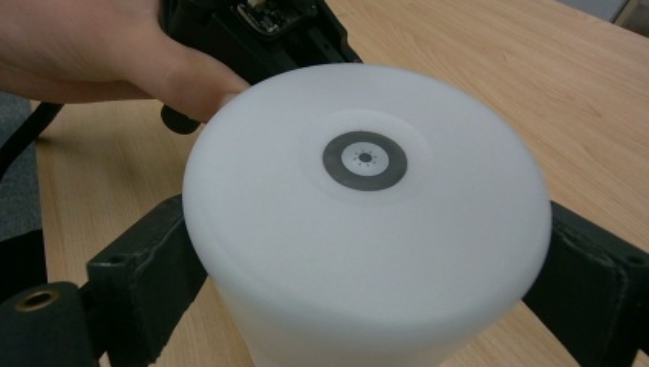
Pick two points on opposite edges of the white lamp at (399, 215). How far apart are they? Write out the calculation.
True size ≈ 7.4 cm
Opposite edges: (184, 215), (550, 215)
Apparent size = 550 - 184 = 366 px
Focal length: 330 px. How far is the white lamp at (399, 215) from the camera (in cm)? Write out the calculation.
Distance from the camera = focal length × true size / apparent size = 330 × 7.4 / 366 = 6.7 cm
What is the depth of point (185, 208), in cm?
6.7
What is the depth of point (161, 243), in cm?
6.6
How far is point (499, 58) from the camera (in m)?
0.34
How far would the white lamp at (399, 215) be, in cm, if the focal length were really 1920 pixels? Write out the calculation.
Distance from the camera = focal length × true size / apparent size = 1920 × 7.4 / 366 = 38.8 cm
